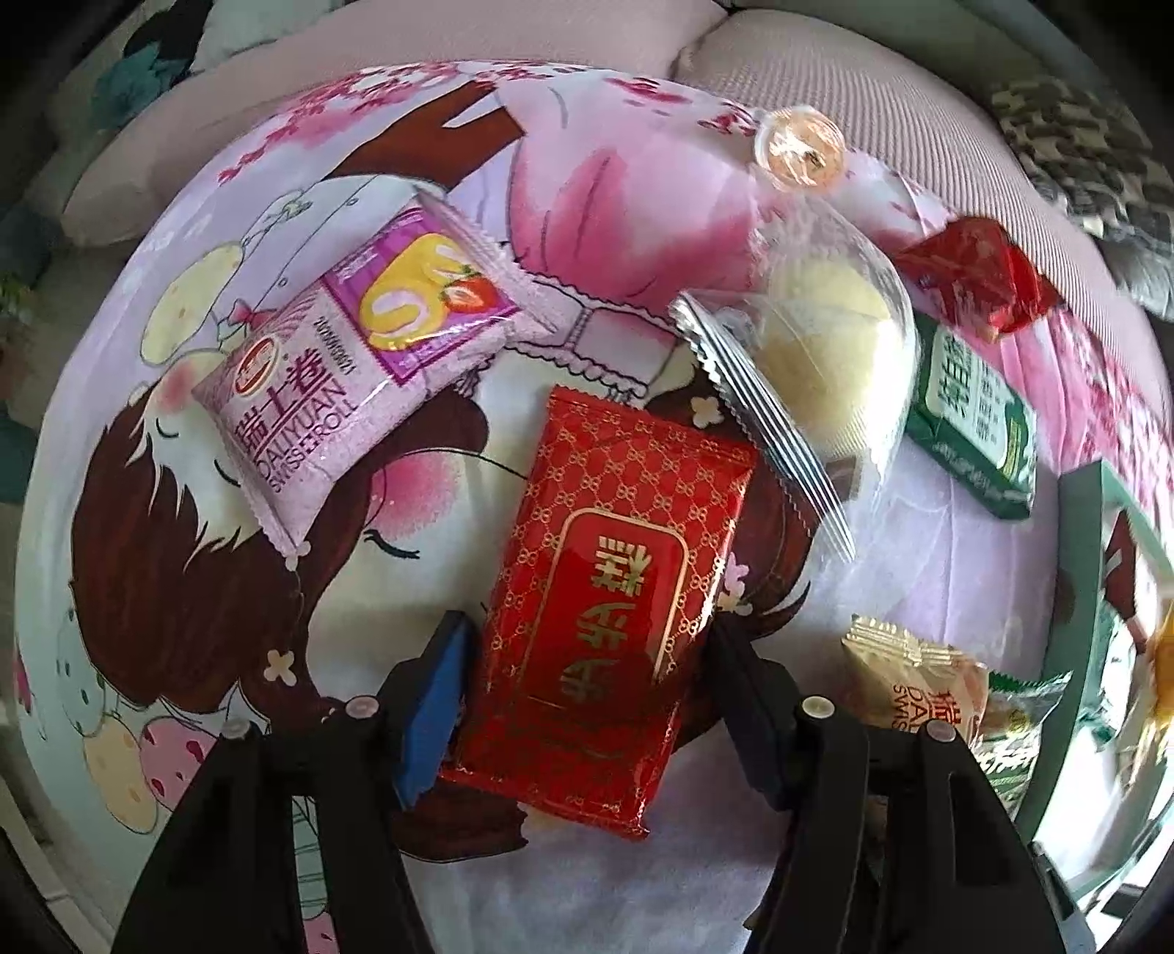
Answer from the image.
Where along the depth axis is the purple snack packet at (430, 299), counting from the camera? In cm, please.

About 10.2 centimeters.

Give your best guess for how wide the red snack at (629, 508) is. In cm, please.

Something like 5.3 centimeters.

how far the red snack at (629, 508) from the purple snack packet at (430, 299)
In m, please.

About 0.074 meters apart.

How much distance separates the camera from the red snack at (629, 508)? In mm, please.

114 millimeters from the camera.

